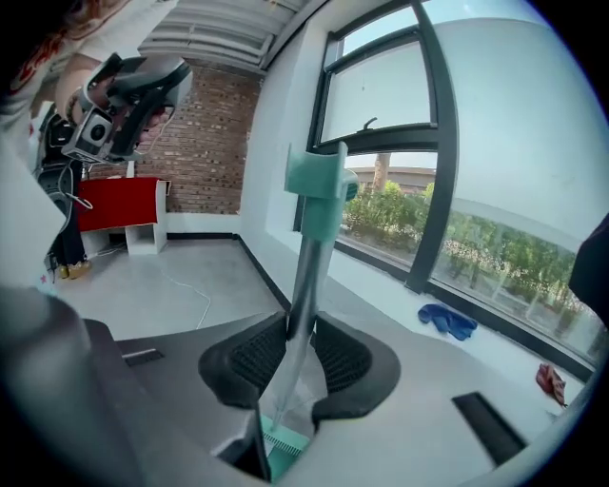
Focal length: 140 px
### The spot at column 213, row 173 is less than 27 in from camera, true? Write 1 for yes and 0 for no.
0

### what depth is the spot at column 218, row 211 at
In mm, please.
1822 mm

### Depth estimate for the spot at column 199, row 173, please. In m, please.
1.531 m

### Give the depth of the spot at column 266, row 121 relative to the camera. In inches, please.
45.5 in

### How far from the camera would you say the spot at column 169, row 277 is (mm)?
836 mm

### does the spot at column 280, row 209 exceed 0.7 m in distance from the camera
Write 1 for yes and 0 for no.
1

